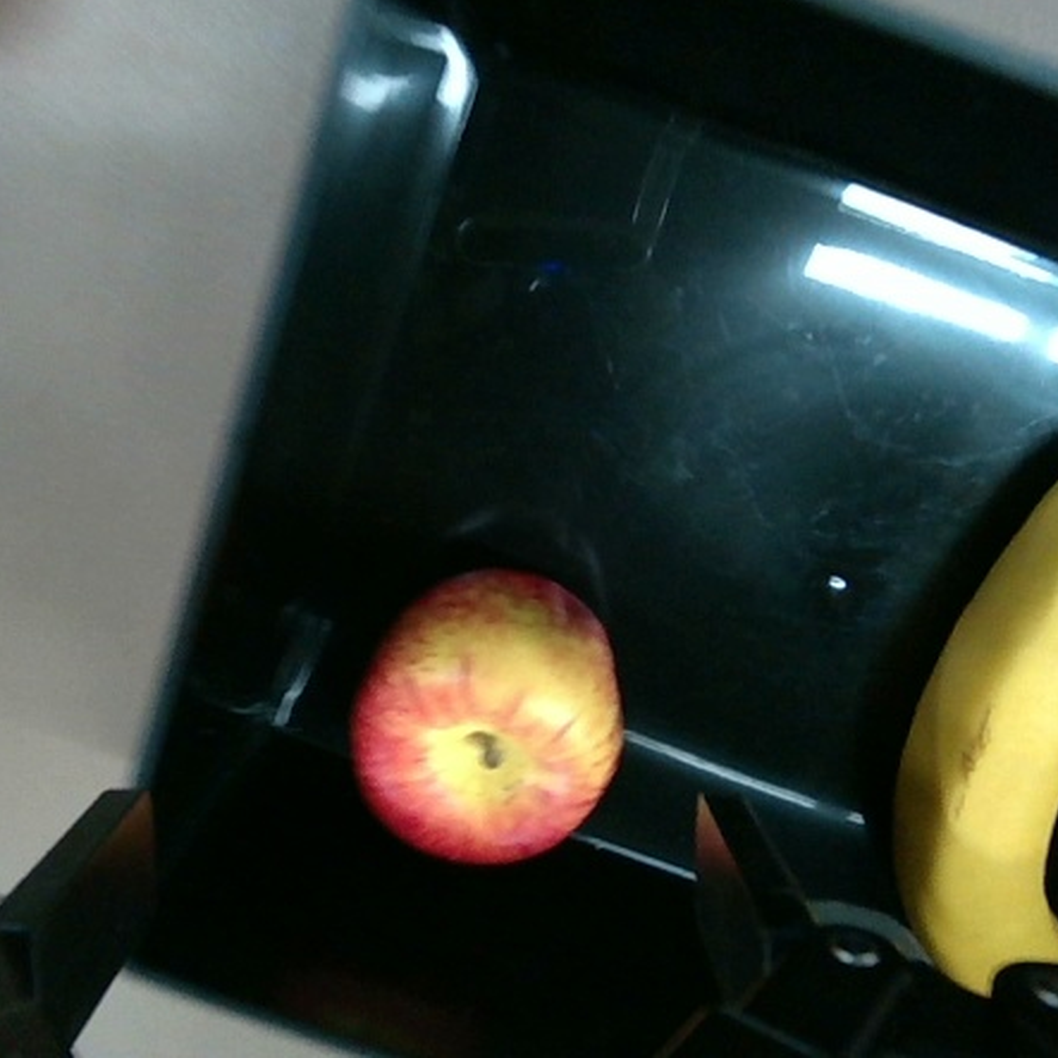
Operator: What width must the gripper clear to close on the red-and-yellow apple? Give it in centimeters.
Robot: About 6.9 cm
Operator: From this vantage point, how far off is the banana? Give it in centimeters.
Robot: About 23.9 cm
